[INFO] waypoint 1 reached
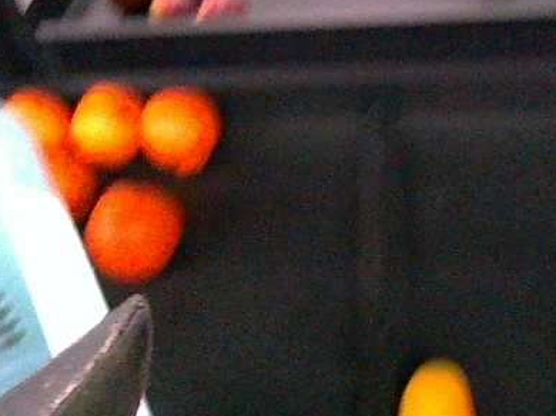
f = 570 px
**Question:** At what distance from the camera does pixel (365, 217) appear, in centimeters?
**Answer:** ~64.5 cm

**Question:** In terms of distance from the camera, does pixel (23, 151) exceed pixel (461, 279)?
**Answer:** no

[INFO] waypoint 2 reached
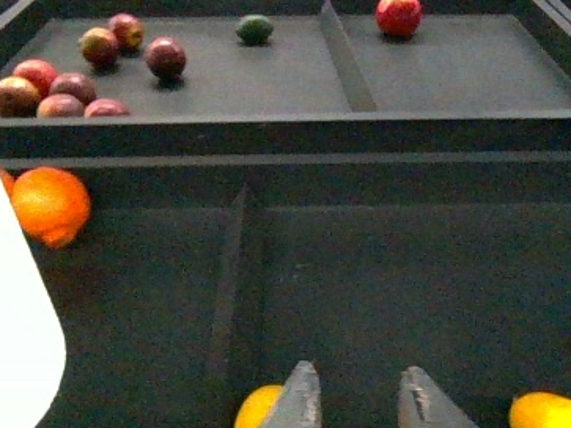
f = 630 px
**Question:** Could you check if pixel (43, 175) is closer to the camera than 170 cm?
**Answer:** yes

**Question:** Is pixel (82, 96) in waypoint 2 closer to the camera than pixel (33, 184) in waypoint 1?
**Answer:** no

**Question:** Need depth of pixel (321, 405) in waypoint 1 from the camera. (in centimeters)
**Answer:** ~52.2 cm

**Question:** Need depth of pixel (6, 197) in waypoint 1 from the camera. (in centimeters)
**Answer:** ~24.0 cm

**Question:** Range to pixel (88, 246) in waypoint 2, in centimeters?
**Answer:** ~80.3 cm

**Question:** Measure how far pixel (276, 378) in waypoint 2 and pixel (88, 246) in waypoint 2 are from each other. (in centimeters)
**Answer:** ~32.7 cm

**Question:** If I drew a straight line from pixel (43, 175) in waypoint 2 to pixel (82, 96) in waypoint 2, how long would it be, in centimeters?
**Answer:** ~35.8 cm

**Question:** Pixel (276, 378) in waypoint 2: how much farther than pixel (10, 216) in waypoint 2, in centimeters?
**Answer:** ~38.3 cm

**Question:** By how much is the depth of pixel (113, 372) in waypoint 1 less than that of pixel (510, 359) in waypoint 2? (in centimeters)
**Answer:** 53.9 cm

